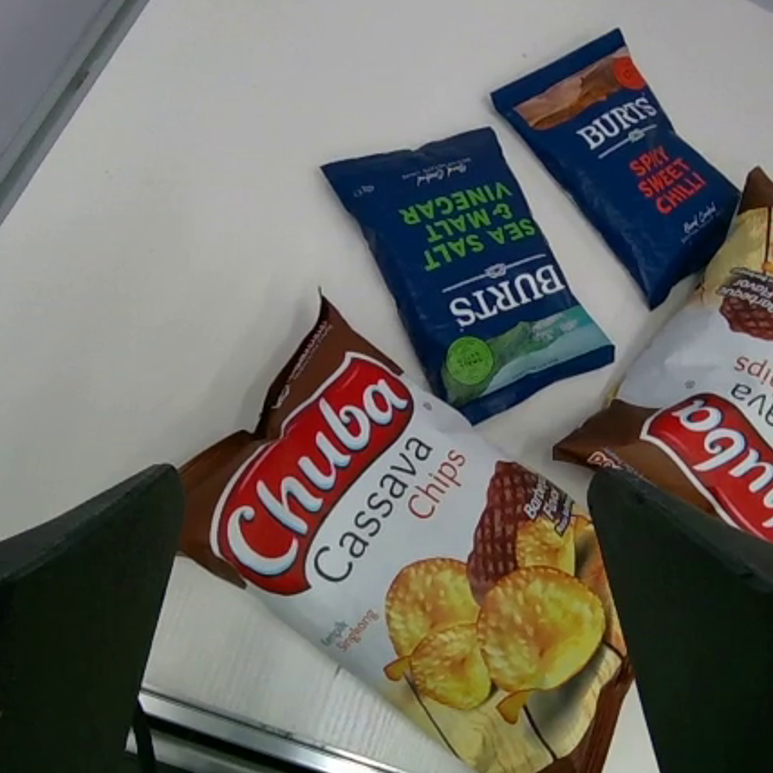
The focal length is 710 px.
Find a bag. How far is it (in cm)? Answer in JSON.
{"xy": [499, 329], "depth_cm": 44.4}
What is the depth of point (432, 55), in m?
0.538
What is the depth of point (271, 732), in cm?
37.3
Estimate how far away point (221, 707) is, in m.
0.370
